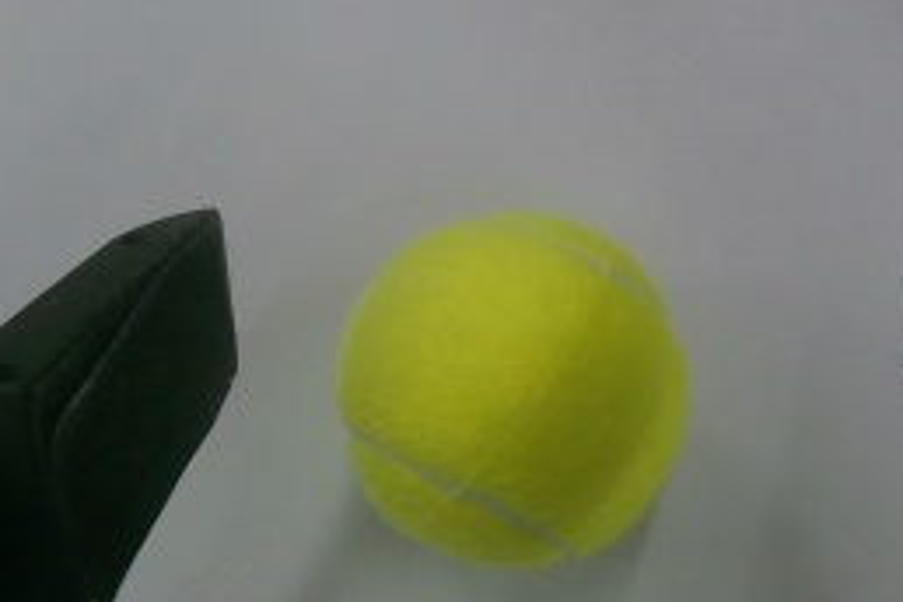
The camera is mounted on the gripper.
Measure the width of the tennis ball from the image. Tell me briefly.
The span of the tennis ball from edge to edge is 0.063 m.
